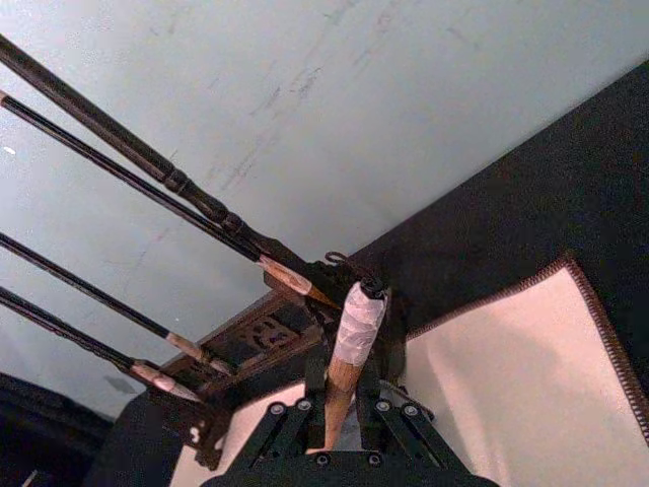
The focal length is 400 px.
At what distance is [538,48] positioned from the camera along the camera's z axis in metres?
0.300

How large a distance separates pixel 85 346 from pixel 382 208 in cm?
31.6

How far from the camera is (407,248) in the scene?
385 mm

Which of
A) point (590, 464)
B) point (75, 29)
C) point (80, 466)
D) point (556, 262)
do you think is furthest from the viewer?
point (80, 466)

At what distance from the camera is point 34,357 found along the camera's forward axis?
0.819 m

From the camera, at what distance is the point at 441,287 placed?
12.40 inches

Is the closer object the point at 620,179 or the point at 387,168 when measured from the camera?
the point at 620,179

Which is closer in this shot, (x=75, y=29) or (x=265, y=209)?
(x=75, y=29)

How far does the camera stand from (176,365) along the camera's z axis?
1.261 feet

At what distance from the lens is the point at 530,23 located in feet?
0.952

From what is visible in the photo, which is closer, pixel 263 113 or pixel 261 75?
pixel 261 75

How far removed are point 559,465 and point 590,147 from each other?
213mm

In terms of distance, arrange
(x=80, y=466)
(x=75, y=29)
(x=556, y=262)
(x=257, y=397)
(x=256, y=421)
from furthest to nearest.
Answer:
(x=80, y=466) → (x=257, y=397) → (x=256, y=421) → (x=75, y=29) → (x=556, y=262)

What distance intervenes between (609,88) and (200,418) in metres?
0.484

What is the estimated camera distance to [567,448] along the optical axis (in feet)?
0.603

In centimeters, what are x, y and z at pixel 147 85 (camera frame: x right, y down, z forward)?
(-16.2, -14.7, 36.9)

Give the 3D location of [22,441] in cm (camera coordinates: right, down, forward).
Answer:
(-67.3, 44.5, 89.1)

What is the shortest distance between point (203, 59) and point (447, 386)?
323 millimetres

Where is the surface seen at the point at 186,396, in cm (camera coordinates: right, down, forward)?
(-13.8, 15.4, 40.2)

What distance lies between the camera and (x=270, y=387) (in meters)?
0.428

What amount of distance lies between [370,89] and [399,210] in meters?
0.132

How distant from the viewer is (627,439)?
0.169 m

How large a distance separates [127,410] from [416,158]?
2.745 ft
